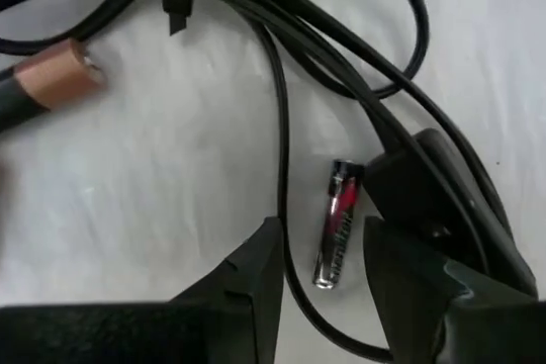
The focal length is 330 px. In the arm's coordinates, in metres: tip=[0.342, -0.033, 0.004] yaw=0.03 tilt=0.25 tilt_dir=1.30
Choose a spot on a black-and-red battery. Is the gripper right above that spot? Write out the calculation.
Black-and-red battery: at (335, 223)
Spot straight below the gripper: (323, 230)
Gap right in the image: about 0.004 m
Gap up in the image: about 0.003 m
Image right, in the arm's axes = (cos(yaw), sin(yaw)) = (cos(0.03), sin(0.03)) = (1.000, 0.030)
Image up, in the arm's axes = (-sin(yaw), cos(yaw)) = (-0.030, 1.000)
Move = gap right * image right + gap up * image up = 0.004 * (1.000, 0.030) + 0.003 * (-0.030, 1.000) = (0.004, 0.003) m
Target = tip + move = (0.342, -0.033) + (0.004, 0.003) = (0.346, -0.030) m
Distance to move = sqrt(0.004^2 + 0.003^2) = 0.005 m
Lined up (within 0.02 m)? 0.005 < 0.02, so yes
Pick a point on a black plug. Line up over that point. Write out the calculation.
Black plug: at (433, 197)
Spot straight below the gripper: (323, 230)
Gap right in the image: about 0.030 m
Gap up in the image: about 0.015 m
Image right, in the arm's axes = (cos(yaw), sin(yaw)) = (cos(0.03), sin(0.03)) = (1.000, 0.030)
Image up, in the arm's axes = (-sin(yaw), cos(yaw)) = (-0.030, 1.000)
Move = gap right * image right + gap up * image up = 0.030 * (1.000, 0.030) + 0.015 * (-0.030, 1.000) = (0.030, 0.016) m
Target = tip + move = (0.342, -0.033) + (0.030, 0.016) = (0.372, -0.017) m
Distance to move = sqrt(0.030^2 + 0.016^2) = 0.034 m
Already lined up (within 0.02 m)? 0.034 >= 0.02, so no
